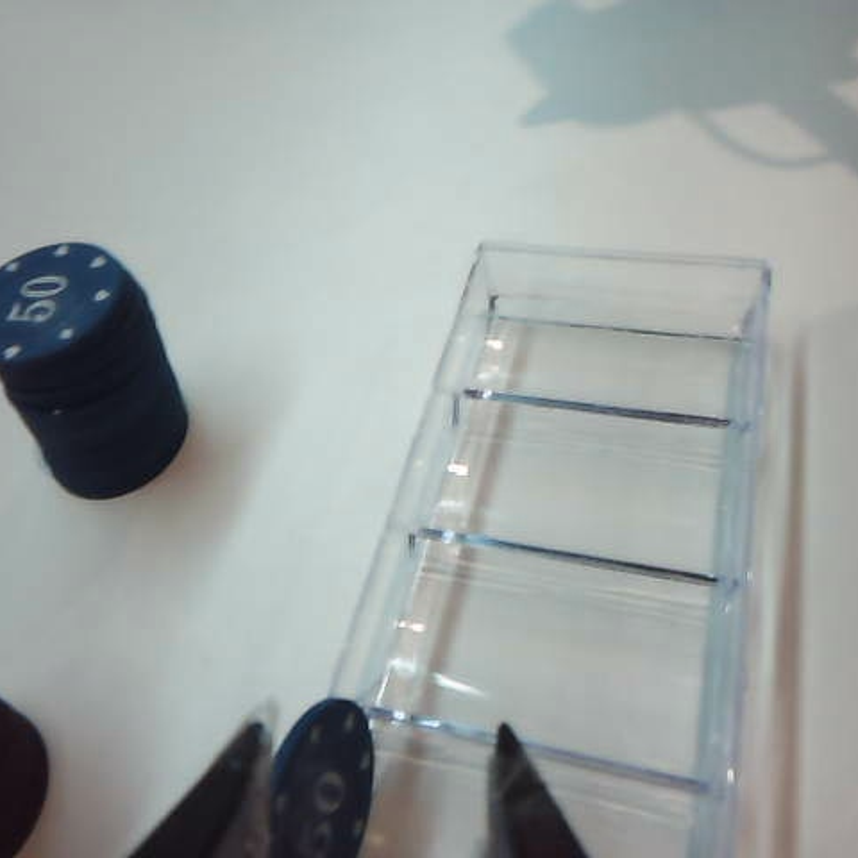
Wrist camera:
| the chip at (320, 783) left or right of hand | Left. |
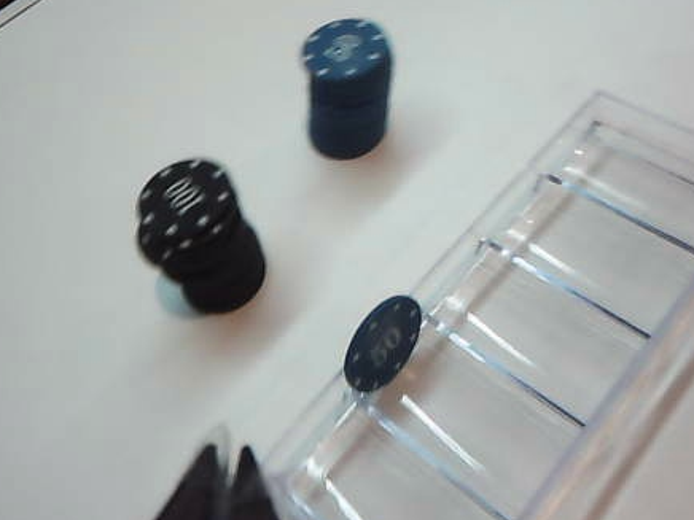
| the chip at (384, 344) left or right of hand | Right. |
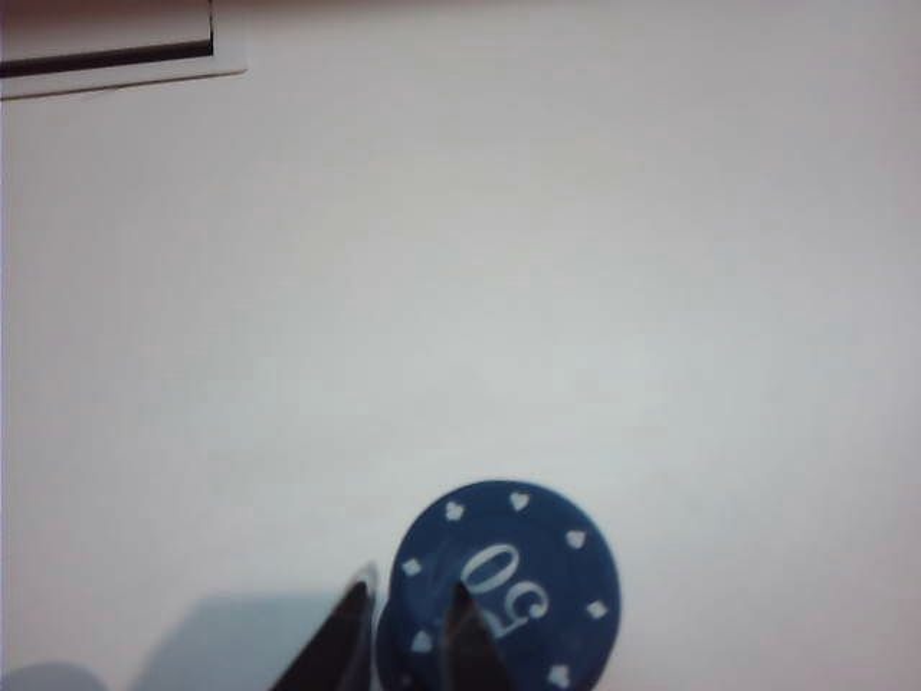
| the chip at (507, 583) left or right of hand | Right. |
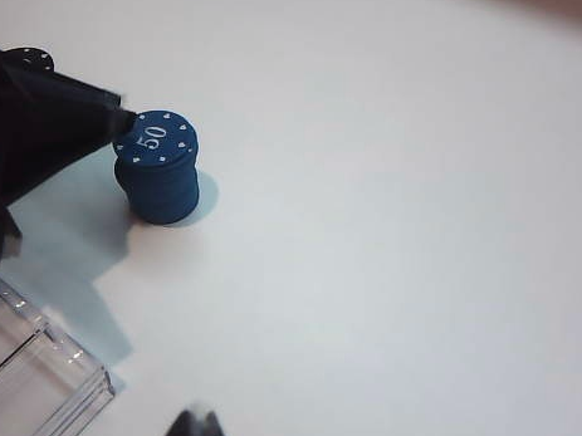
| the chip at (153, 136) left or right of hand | Left. |
